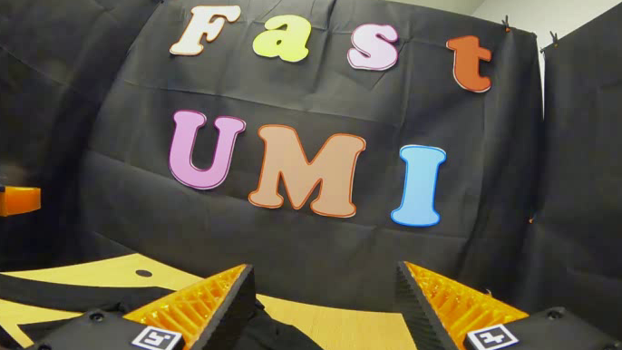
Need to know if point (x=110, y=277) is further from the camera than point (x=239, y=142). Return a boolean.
false
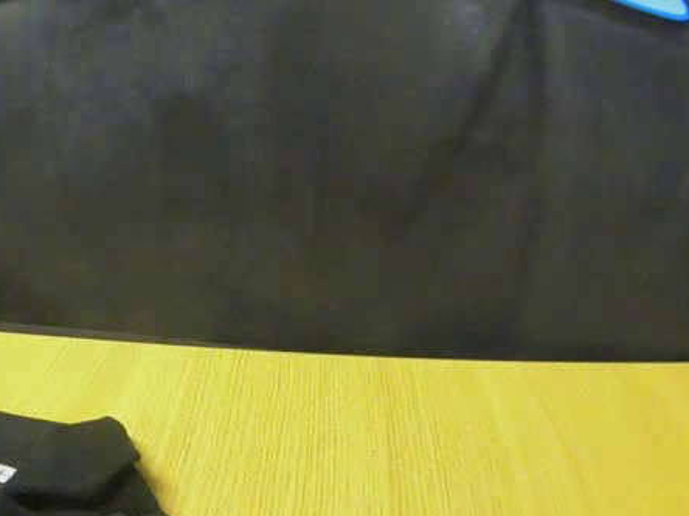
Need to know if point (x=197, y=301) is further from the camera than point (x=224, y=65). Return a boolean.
true
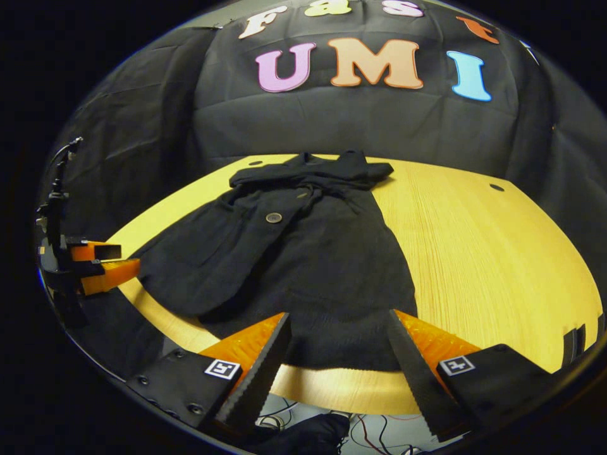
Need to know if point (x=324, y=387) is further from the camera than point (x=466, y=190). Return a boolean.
false
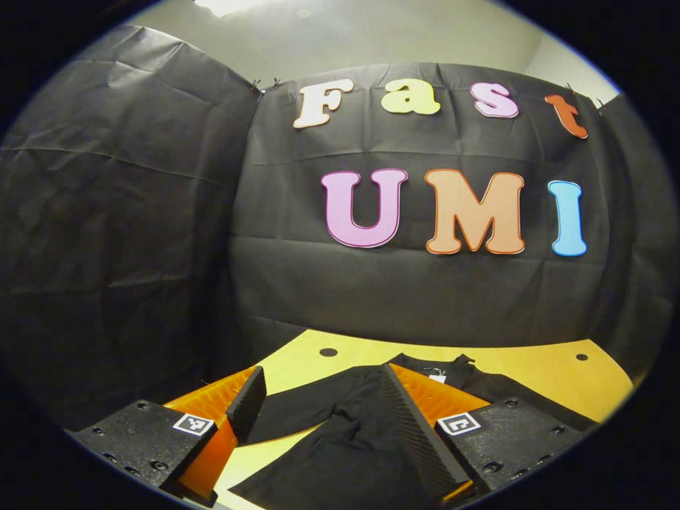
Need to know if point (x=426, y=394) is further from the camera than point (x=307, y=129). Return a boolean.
false
